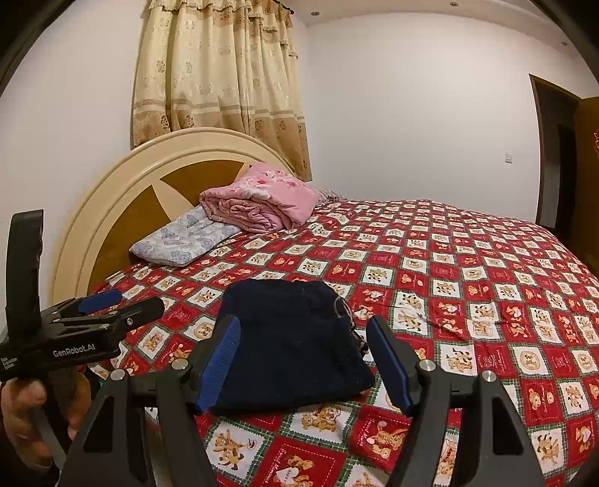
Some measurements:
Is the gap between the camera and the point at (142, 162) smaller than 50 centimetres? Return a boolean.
False
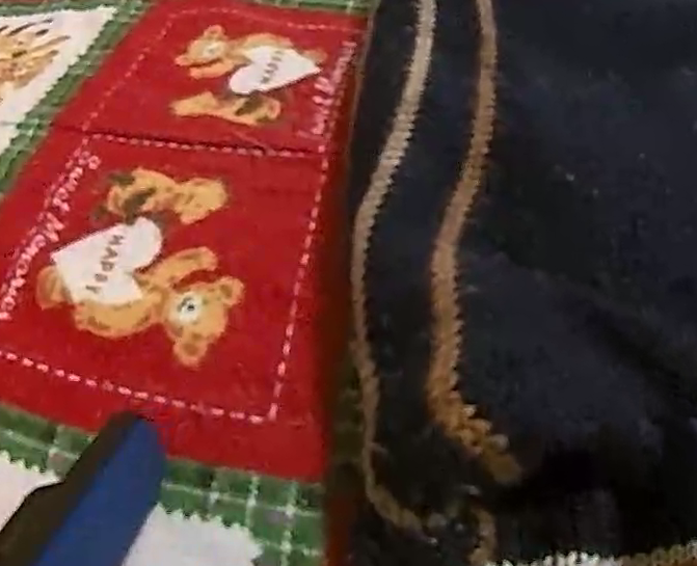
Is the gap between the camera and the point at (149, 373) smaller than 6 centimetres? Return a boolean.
False
